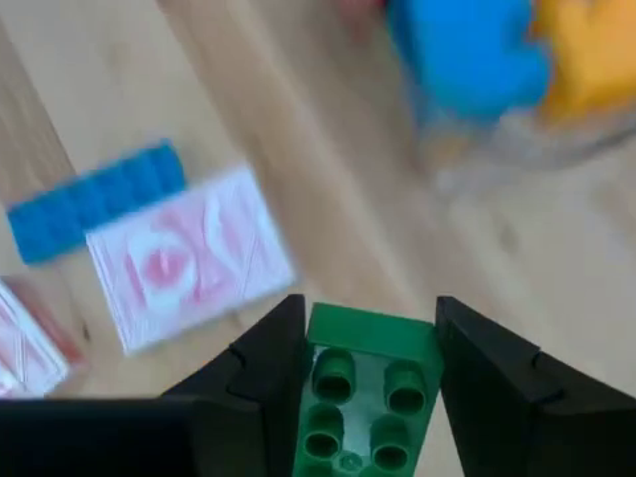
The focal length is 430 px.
(1) what depth is the point at (603, 359) at
Tell me briefly.
Solution: It's roughly 215 mm from the lens.
(2) Guess how far the point at (100, 206) is from the lens. Tell me briefly.
Solution: 233 mm from the camera.
(3) I need to know which is nearer the camera, the point at (594, 74) or the point at (227, 60). Tell me briefly.
Solution: That's the point at (594, 74).
(4) What is the distance between the camera and the point at (61, 329)? Tell me briefly.
Solution: It's about 236 mm away.
(5) Tell me the distance from the viewpoint to the point at (9, 39). Tell me briefly.
Solution: The point at (9, 39) sits about 263 mm away.
(6) camera to the point at (543, 220) distance pls
Tell me briefly.
Solution: Estimated at 227 mm.
